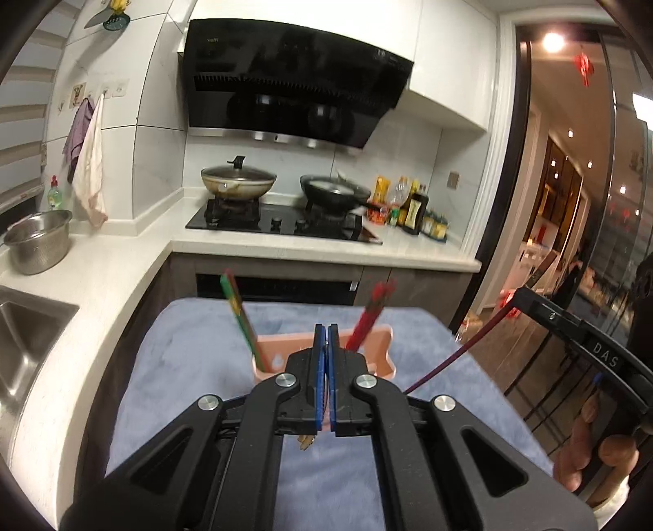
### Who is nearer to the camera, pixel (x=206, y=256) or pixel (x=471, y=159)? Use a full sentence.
From the camera's viewpoint, the closer of pixel (x=206, y=256) and pixel (x=471, y=159) is pixel (x=206, y=256).

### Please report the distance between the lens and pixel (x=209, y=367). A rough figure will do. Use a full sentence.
From the look of it, pixel (x=209, y=367) is 0.38 meters from the camera.

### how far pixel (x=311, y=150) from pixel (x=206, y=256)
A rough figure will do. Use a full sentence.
Pixel (x=311, y=150) and pixel (x=206, y=256) are 0.80 meters apart.

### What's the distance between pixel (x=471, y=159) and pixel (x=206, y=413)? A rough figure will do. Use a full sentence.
Measured point to point, pixel (x=471, y=159) and pixel (x=206, y=413) are 1.46 meters apart.

